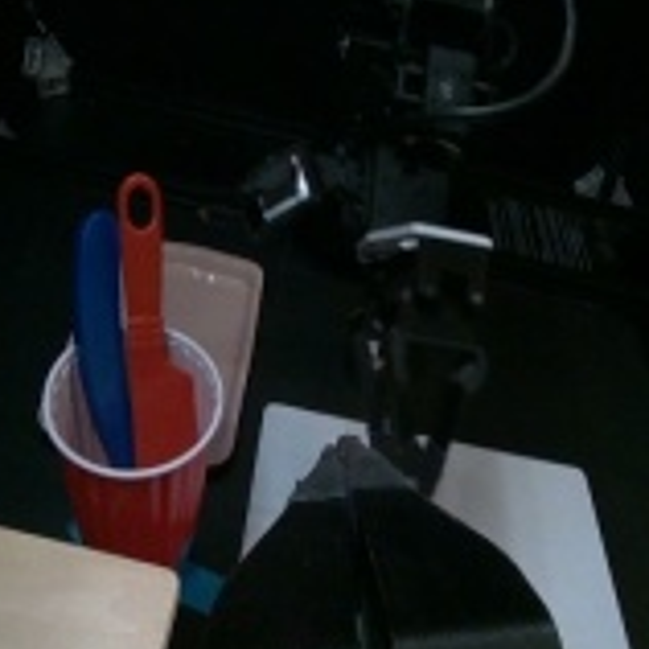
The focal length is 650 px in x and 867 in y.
camera range to the point at [39, 556] = 30.0 cm.
camera depth of the point at [232, 88] = 93.1 cm.
distance camera to the point at [47, 71] = 91.9 cm.
estimated depth of the point at [560, 474] = 55.0 cm.
range to the point at [285, 457] = 52.6 cm.
the point at [121, 453] distance from viewpoint = 40.4 cm.
the point at [141, 392] depth from viewpoint = 41.3 cm.
